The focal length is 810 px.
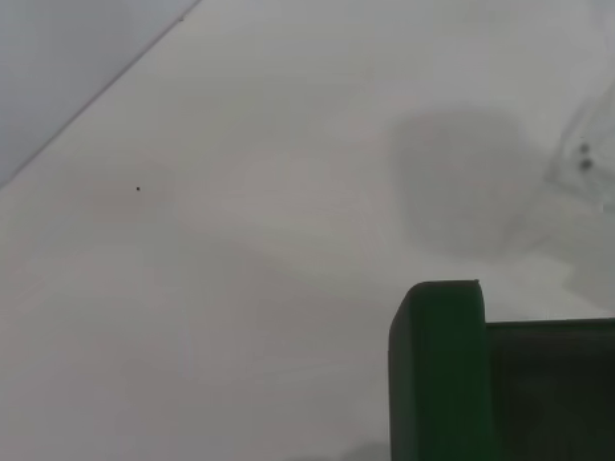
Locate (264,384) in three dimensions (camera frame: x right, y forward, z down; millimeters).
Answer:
(-18, 350, 67)

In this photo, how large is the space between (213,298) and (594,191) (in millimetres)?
190

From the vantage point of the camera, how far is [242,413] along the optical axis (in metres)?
0.342

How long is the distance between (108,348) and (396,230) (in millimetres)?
149

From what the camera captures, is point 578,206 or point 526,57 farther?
point 526,57

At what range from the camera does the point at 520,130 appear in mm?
431

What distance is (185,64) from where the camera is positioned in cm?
49.1

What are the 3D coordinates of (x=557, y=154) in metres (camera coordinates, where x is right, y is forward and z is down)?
(0.124, 0.418, -0.038)

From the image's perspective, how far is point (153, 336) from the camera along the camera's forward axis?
0.371 m

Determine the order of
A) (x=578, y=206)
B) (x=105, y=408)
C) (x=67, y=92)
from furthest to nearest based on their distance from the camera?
(x=67, y=92)
(x=578, y=206)
(x=105, y=408)

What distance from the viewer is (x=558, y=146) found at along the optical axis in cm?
42.2

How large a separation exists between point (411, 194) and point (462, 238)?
1.45 inches

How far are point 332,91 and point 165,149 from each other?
0.101 m

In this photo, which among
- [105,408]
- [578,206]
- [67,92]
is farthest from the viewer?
[67,92]

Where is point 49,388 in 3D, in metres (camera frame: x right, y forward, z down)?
(-0.116, 0.358, 0.071)

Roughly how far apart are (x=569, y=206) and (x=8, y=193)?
290 mm

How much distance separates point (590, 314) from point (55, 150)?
29.2 centimetres

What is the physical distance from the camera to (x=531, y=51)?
18.46 inches

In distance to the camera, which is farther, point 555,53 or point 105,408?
point 555,53

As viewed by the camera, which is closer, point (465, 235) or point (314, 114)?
point (465, 235)

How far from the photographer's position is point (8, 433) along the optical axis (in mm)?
345

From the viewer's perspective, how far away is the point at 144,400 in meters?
0.350

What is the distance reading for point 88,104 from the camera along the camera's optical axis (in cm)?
47.2
